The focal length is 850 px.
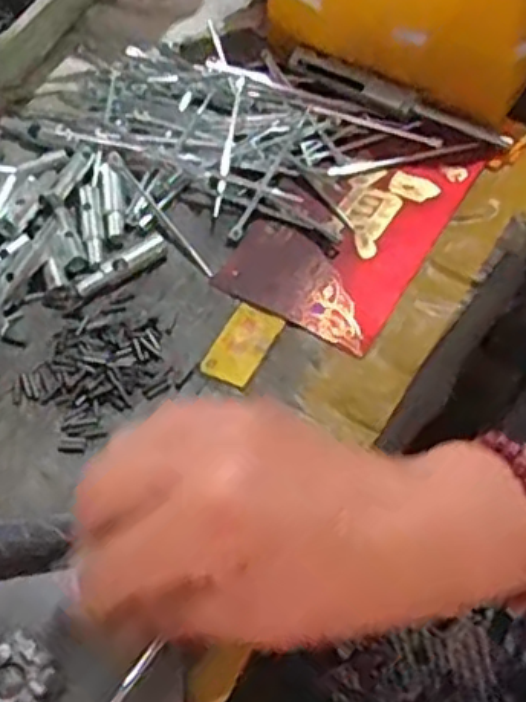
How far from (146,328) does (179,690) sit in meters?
0.170

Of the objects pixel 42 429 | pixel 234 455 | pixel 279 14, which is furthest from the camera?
pixel 279 14

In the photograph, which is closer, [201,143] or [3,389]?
[3,389]

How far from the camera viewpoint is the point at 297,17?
49.7 cm

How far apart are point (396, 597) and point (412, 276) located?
194 mm

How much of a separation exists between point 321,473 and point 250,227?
201mm

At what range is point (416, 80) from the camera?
48.3cm

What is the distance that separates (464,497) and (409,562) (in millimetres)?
31

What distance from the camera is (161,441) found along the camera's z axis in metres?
0.297

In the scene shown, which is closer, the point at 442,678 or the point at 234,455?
the point at 234,455

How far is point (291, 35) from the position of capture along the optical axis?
514mm

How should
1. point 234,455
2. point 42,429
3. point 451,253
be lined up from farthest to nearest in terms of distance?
1. point 451,253
2. point 42,429
3. point 234,455

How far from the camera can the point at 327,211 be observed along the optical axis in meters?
0.454

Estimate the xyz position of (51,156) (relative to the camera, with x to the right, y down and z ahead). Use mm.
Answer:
(-117, -108, 470)

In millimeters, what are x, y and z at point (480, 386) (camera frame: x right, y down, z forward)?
(225, 36, 889)

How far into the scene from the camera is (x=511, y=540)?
0.290 meters

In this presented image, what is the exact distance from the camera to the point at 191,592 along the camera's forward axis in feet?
0.894

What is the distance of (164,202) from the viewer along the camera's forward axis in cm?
46.1

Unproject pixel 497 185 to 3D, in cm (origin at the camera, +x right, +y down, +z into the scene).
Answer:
(12.8, -9.0, 47.0)

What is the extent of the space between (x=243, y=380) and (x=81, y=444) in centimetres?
8.0

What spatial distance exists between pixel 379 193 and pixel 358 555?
23.9cm

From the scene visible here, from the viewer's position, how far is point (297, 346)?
412 mm

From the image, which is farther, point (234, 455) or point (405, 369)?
point (405, 369)
